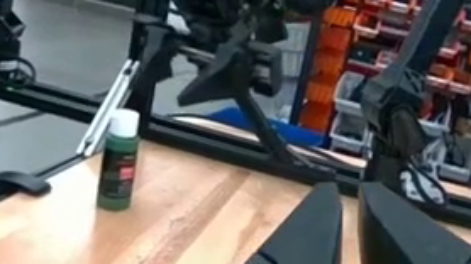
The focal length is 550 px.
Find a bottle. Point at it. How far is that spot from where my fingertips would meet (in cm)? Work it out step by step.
Where the fingertips would meet: pixel (346, 205), depth ~ 10.9 cm
Bottle: pixel (117, 158), depth ~ 53.9 cm
Forward = object depth - fingertip depth = 53.9 - 10.9 = 43.0 cm
Right of the fingertips ~ -18.3 cm
Down from the fingertips ~ 2.7 cm
Distance = sqrt(forward**2 + right**2 + down**2) = sqrt(43.0**2 + (-18.3)**2 + 2.7**2) = 46.8 cm
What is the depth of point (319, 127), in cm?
276.1
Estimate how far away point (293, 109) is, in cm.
279.2
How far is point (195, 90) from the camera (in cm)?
55.1
